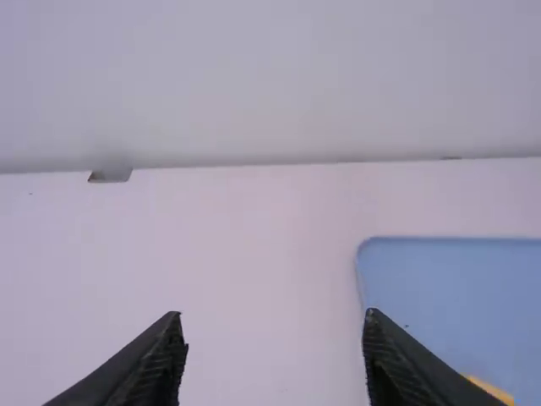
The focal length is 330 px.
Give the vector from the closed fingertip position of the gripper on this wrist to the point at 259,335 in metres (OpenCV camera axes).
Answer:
(-0.013, 0.100, 0.252)

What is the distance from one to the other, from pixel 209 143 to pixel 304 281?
28.6cm

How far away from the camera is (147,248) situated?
430mm

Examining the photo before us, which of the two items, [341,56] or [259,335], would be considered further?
[341,56]

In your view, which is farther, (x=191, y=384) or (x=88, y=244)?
(x=88, y=244)

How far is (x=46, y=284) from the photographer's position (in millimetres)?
392

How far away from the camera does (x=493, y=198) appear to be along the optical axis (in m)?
0.491

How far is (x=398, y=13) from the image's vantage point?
419 millimetres

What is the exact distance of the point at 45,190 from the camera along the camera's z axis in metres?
0.512

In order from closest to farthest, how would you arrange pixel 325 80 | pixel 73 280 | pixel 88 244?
pixel 73 280 → pixel 88 244 → pixel 325 80

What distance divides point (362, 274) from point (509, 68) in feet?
1.231

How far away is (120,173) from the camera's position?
0.546m

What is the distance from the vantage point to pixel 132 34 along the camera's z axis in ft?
1.397

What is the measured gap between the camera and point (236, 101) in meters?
0.498

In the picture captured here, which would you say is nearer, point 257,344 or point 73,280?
point 257,344

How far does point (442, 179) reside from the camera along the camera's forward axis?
0.523 metres

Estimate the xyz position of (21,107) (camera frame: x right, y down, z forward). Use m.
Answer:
(-0.374, -0.148, 0.491)

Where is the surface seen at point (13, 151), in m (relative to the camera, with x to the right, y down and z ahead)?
(-0.429, -0.092, 0.544)

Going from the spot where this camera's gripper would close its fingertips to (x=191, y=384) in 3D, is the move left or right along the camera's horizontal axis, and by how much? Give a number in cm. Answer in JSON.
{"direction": "left", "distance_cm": 7.7}

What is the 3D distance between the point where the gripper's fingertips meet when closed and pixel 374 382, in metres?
0.030

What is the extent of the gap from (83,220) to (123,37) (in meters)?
0.254

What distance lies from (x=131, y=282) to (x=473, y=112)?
0.561 meters

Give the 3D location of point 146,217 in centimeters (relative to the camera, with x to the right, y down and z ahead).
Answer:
(-17.7, 1.5, 46.9)

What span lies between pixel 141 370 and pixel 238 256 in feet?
1.164

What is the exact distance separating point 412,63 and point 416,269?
28.7 cm

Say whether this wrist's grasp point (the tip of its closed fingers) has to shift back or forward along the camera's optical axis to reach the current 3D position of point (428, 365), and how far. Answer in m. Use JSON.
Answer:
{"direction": "back", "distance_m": 0.033}

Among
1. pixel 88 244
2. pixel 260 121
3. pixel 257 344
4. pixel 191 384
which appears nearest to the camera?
pixel 191 384
